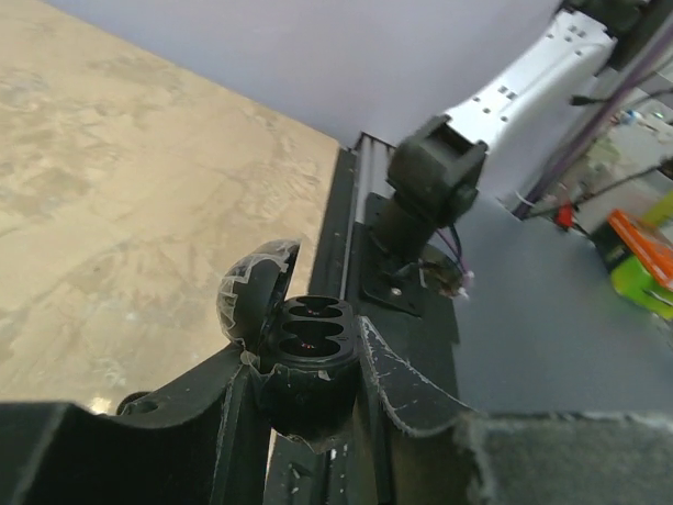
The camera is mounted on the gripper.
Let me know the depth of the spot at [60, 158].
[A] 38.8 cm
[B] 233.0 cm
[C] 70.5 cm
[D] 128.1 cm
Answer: A
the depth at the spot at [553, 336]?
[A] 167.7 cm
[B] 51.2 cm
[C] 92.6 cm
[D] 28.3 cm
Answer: B
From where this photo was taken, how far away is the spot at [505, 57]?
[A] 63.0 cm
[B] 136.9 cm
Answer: A
